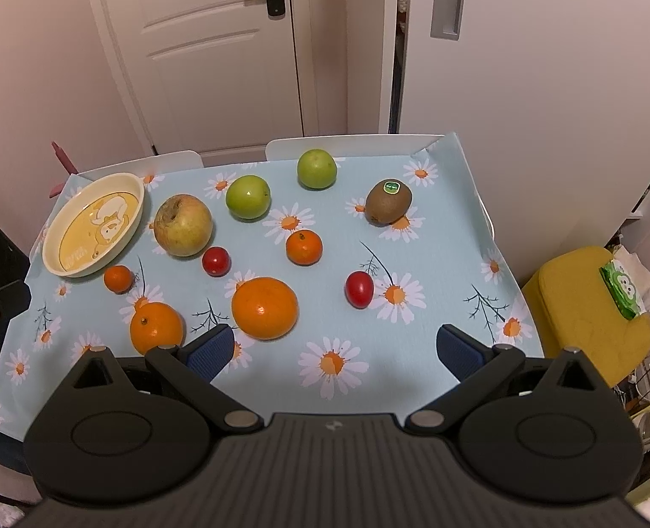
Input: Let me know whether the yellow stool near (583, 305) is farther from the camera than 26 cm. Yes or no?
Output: Yes
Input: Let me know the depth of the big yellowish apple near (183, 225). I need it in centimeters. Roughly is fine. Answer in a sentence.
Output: Seen from the camera, the big yellowish apple near (183, 225) lies at a depth of 32 cm.
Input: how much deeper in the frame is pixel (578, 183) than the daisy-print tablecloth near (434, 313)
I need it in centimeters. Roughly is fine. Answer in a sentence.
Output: In this image, pixel (578, 183) is behind the daisy-print tablecloth near (434, 313) by roughly 27 cm.
